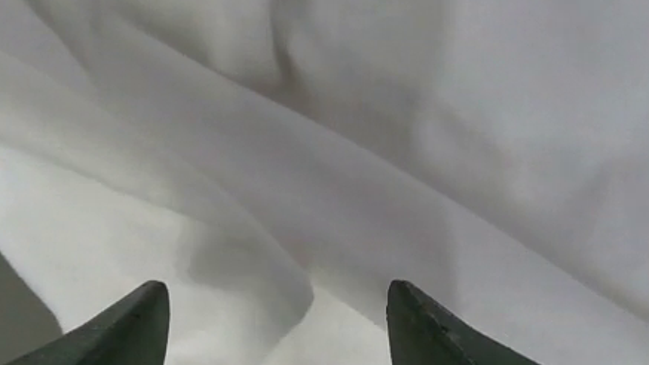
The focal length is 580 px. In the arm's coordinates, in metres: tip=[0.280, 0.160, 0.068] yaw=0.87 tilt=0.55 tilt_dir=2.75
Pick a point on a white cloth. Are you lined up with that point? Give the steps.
White cloth: pixel (272, 83)
Going straight down, the gripper lands at: (297, 240)
Error right in the picture ~ -0.011 m
Error up in the picture ~ 0.046 m
Picture right, in the arm's axes = (cos(yaw), sin(yaw)) = (cos(0.87), sin(0.87)) = (0.645, 0.764)
Picture up, in the arm's axes = (-sin(yaw), cos(yaw)) = (-0.764, 0.645)
Move = error right * picture right + error up * picture up = -0.011 * (0.645, 0.764) + 0.046 * (-0.764, 0.645) = (-0.042, 0.021) m
Target = tip + move = (0.280, 0.160) + (-0.042, 0.021) = (0.238, 0.181) m
Distance to move = sqrt((-0.042)**2 + 0.021**2) = 0.047 m
Lined up (within 0.02 m)? 0.047 >= 0.02, so no
